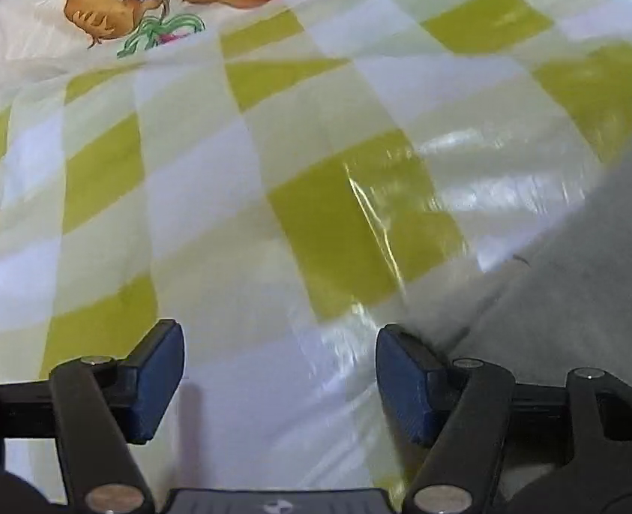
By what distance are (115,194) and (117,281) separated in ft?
0.182

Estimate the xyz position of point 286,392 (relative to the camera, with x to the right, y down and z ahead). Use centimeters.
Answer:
(-0.8, 4.0, 16.2)

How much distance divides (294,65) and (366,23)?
3.01 inches

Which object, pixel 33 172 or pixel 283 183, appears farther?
pixel 33 172

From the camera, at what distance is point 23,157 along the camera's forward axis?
1.040ft

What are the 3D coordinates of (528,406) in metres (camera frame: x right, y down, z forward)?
(0.037, 0.026, 0.090)

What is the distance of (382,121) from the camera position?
0.207 meters

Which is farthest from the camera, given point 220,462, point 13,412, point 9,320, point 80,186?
point 80,186

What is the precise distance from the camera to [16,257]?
0.835 ft

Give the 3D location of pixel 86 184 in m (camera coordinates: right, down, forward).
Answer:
(-0.118, -0.036, 0.271)

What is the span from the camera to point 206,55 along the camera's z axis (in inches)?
13.66

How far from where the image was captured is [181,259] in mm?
210

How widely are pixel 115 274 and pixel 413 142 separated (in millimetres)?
129

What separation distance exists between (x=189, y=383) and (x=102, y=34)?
0.468 meters

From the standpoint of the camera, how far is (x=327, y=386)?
0.523 ft

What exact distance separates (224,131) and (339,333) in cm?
11.7

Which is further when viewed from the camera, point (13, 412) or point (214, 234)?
point (214, 234)

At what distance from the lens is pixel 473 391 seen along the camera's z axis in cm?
9.2

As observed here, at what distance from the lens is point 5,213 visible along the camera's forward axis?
0.290m

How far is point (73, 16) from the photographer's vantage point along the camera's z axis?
0.527 m

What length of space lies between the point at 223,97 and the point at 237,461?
0.170 m

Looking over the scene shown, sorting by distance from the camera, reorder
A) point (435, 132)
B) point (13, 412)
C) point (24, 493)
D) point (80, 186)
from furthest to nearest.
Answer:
1. point (80, 186)
2. point (435, 132)
3. point (13, 412)
4. point (24, 493)

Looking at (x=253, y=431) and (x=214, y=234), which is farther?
(x=214, y=234)
